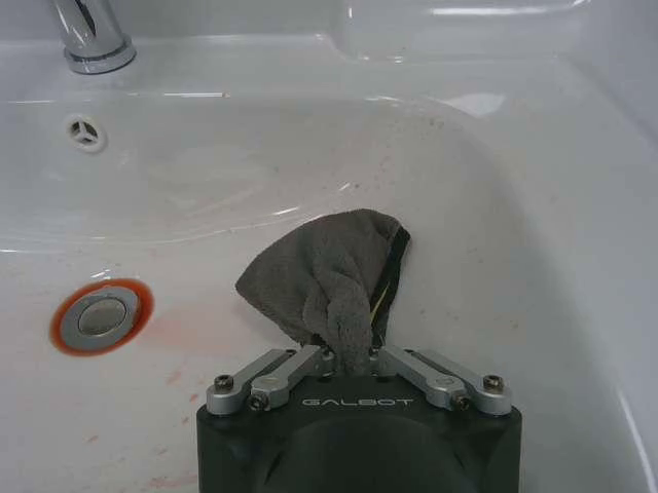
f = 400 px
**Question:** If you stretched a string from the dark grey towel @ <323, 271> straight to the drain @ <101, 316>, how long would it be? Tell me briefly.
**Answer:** Best guess: 7.7 inches.

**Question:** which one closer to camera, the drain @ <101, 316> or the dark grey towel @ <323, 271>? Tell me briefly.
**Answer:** That would be the dark grey towel.

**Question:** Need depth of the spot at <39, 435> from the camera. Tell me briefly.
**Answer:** Roughly 9.7 inches.

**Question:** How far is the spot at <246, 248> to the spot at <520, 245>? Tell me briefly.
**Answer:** I'd say 7.7 inches.

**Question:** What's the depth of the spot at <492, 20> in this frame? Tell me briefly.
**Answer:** Estimated at 11.5 inches.

